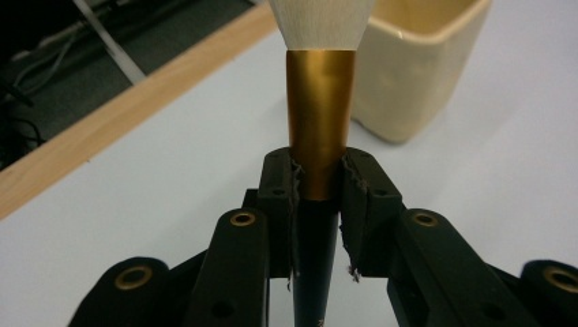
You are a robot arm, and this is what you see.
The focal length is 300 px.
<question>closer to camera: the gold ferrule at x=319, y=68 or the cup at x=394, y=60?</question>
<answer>the gold ferrule</answer>
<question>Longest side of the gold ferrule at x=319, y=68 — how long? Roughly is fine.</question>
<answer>4 cm</answer>
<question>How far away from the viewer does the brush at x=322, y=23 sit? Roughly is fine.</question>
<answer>7 cm</answer>
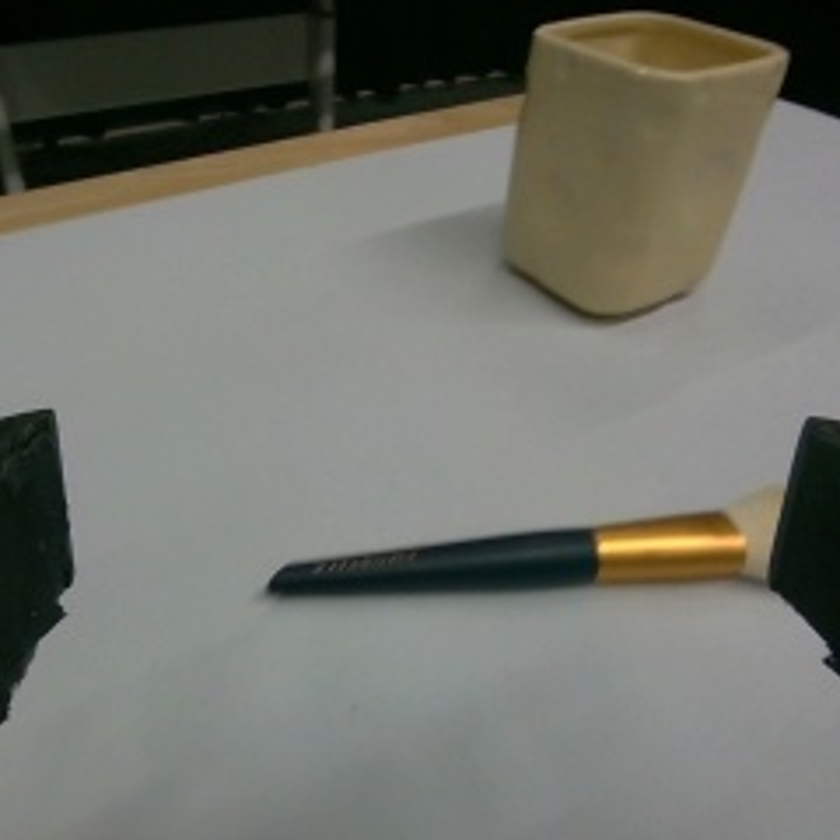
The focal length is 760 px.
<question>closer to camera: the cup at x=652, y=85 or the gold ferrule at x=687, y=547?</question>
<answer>the gold ferrule</answer>
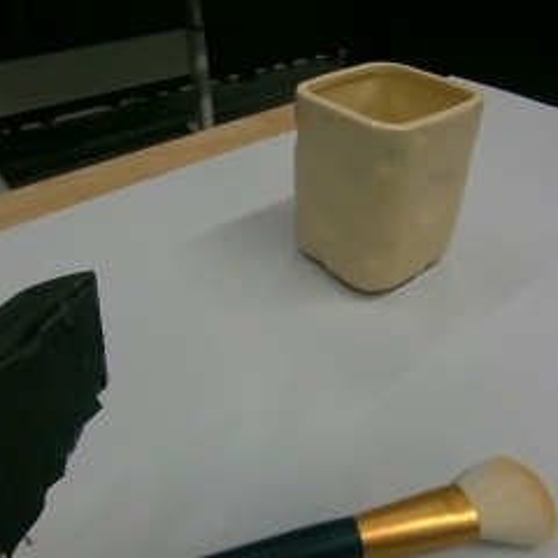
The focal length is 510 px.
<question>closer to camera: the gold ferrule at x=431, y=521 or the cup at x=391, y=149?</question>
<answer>the gold ferrule</answer>
